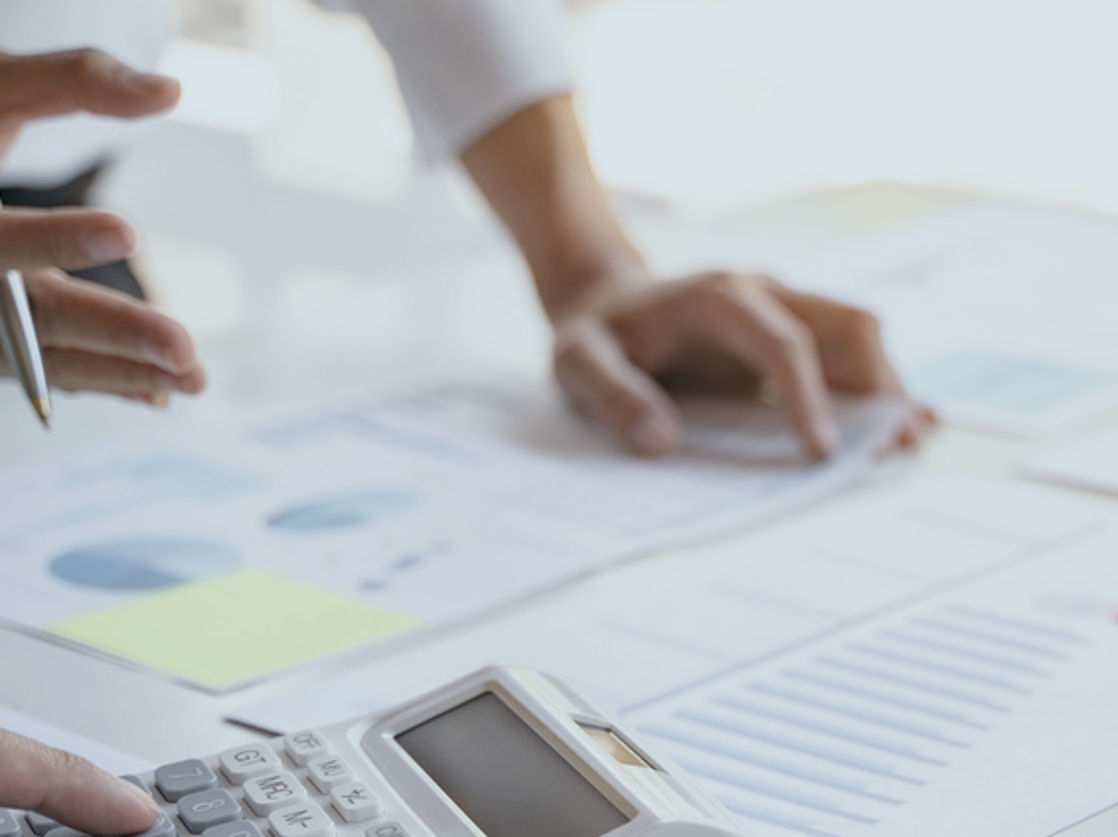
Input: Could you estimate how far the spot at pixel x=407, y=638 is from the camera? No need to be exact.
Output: 73 centimeters
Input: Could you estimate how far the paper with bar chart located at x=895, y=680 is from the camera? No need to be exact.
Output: 69 centimeters
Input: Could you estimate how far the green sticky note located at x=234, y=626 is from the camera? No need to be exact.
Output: 73 centimeters
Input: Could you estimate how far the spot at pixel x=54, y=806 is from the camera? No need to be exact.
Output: 58 centimeters
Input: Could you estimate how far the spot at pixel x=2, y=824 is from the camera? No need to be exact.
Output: 58 centimeters
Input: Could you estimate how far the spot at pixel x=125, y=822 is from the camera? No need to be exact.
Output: 58 centimeters
